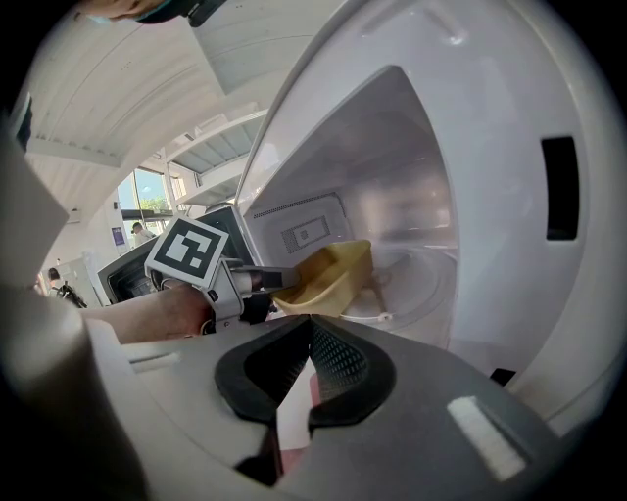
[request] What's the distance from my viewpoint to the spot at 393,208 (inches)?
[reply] The spot at 393,208 sits about 12.3 inches away.
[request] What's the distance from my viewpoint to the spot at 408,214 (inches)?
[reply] The spot at 408,214 sits about 11.3 inches away.
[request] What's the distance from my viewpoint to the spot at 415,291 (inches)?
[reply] The spot at 415,291 sits about 6.9 inches away.
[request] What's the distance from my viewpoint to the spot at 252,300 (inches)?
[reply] The spot at 252,300 sits about 7.6 inches away.
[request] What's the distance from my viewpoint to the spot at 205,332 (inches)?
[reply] The spot at 205,332 sits about 5.0 inches away.
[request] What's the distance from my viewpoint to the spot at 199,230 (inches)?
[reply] The spot at 199,230 sits about 5.2 inches away.
